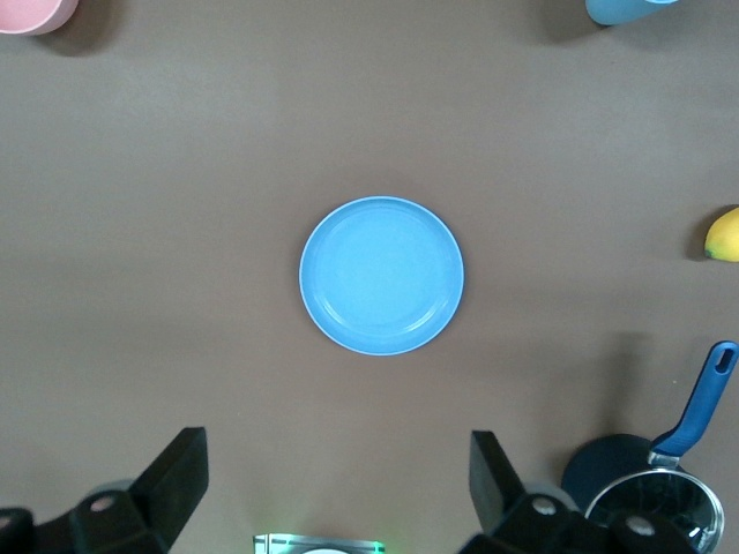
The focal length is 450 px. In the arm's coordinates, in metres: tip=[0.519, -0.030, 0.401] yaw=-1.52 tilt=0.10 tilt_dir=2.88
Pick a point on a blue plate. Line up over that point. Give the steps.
Blue plate: at (381, 264)
Where the gripper would land: (370, 258)
Gap right in the picture ≈ 0.015 m
Gap up in the picture ≈ -0.009 m
Picture right, in the arm's axes = (cos(yaw), sin(yaw)) = (cos(-1.52), sin(-1.52)) = (0.051, -0.999)
Picture up, in the arm's axes = (-sin(yaw), cos(yaw)) = (0.999, 0.051)
Move = gap right × picture right + gap up × picture up = 0.015 × (0.051, -0.999) + (-0.009) × (0.999, 0.051) = (-0.008, -0.015) m
New position = tip + move = (0.519, -0.030) + (-0.008, -0.015) = (0.511, -0.045) m
Distance to move = √((-0.008)² + (-0.015)²) = 0.017 m
Already lined up (within 0.02 m)? 0.017 < 0.02, so yes
